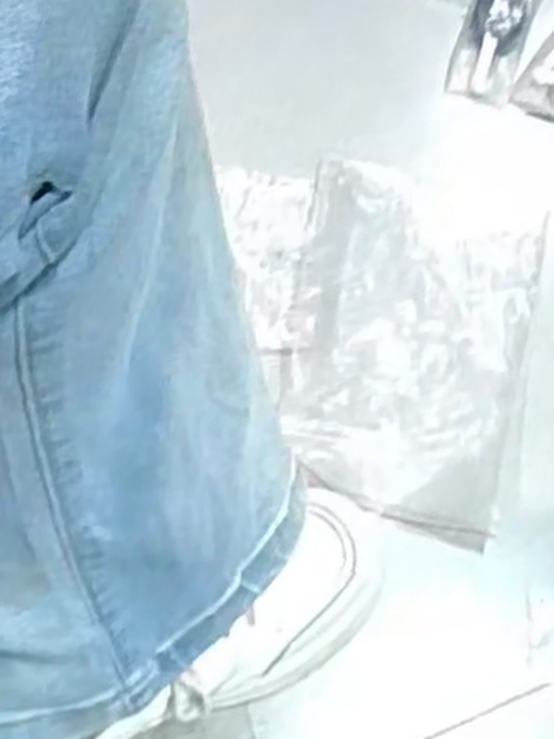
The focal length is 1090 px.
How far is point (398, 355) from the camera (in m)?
0.625
